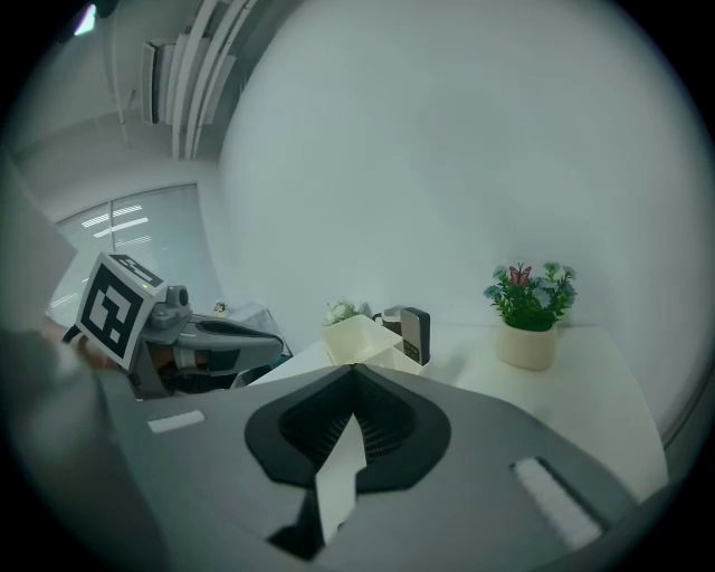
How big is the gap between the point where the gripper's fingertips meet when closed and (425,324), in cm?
13.2

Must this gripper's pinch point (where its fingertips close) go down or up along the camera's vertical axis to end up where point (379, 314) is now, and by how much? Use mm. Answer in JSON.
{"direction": "down", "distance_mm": 40}

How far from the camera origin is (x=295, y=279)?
3.005 feet

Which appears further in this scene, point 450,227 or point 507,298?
point 450,227

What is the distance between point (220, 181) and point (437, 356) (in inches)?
101.71

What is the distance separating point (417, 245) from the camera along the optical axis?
17.16 inches

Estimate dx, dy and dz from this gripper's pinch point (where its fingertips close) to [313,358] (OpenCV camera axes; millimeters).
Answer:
(-125, 168, 366)

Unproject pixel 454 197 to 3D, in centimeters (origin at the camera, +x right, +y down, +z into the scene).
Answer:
(22.3, -20.2, 33.6)

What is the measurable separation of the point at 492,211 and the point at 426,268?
214mm

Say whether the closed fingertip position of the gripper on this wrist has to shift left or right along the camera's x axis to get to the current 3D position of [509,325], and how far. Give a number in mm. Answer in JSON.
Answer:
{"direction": "right", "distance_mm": 293}

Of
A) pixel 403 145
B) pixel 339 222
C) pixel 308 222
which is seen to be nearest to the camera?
pixel 403 145

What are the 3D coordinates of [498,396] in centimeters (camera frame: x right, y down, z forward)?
(22.9, 18.2, 19.7)

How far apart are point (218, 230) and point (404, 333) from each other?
228.7 cm

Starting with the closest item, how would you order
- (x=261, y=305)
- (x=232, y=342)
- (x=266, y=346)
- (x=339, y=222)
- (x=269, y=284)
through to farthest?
1. (x=232, y=342)
2. (x=266, y=346)
3. (x=339, y=222)
4. (x=269, y=284)
5. (x=261, y=305)

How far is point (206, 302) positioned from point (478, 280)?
233.3 centimetres

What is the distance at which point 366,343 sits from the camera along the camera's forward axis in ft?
1.447

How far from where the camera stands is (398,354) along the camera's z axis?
253mm

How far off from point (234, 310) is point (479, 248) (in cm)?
221.7

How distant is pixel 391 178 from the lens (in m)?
0.413

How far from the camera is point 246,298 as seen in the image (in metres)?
1.807

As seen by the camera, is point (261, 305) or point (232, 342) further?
point (261, 305)

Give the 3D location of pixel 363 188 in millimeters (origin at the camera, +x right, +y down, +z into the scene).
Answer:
(18, -294, 477)

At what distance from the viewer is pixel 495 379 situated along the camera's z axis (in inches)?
9.04

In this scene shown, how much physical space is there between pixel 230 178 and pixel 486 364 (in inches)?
83.56

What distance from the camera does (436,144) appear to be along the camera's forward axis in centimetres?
31.3

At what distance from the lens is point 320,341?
566 millimetres

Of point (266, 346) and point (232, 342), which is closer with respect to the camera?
point (232, 342)
